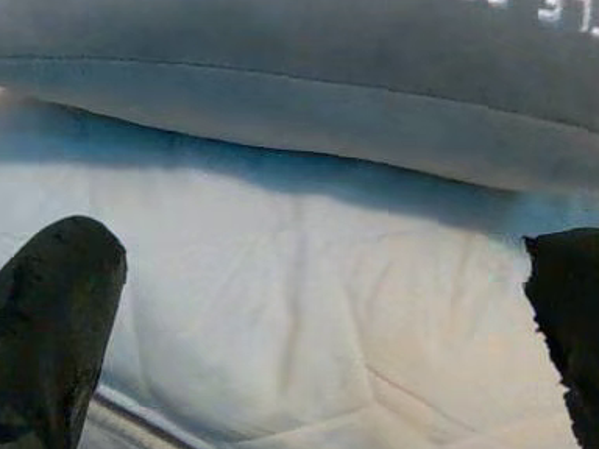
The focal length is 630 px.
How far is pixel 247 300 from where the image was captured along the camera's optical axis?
0.33 m

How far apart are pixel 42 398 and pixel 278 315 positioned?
0.26m

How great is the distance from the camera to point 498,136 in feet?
0.98

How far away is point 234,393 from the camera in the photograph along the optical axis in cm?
31.6

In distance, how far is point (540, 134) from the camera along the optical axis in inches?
11.55

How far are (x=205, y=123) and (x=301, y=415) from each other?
0.15 metres

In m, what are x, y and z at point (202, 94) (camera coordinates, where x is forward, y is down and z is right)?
(0.311, -0.064, -0.049)

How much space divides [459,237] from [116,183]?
0.20 m

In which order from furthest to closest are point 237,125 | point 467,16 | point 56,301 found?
point 237,125
point 467,16
point 56,301

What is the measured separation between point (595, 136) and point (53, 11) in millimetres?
260

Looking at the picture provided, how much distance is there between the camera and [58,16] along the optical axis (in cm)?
29.6

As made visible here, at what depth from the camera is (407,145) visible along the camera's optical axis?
314mm

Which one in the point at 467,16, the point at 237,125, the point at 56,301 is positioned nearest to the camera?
the point at 56,301

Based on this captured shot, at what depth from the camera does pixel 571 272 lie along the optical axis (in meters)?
0.09

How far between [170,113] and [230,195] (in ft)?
0.20

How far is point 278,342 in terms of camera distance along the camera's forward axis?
32.2 cm

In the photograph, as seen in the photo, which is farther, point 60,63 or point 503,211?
point 503,211

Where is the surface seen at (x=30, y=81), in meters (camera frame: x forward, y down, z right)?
(0.317, -0.073, -0.138)

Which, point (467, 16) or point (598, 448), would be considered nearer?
point (598, 448)

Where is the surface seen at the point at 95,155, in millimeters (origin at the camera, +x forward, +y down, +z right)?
(368, -40, -120)

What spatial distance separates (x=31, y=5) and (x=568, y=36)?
24.9 centimetres

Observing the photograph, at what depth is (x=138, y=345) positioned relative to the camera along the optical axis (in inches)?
12.84

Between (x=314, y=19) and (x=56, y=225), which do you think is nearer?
(x=56, y=225)
